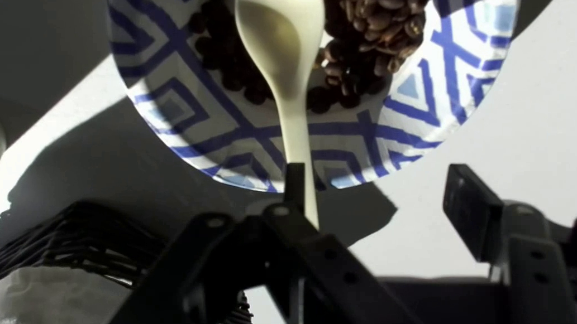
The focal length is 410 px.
Between pixel (x=518, y=309) and the spoon near (x=289, y=81), the one more in the foreground is pixel (x=518, y=309).
The distance between the camera and the bowl near (x=466, y=60) comes out to 16 centimetres.
Measured from the camera, the coffee near (x=378, y=9) is 17 centimetres away.
From the viewpoint of this photo, pixel (x=39, y=225) is 26 centimetres away.
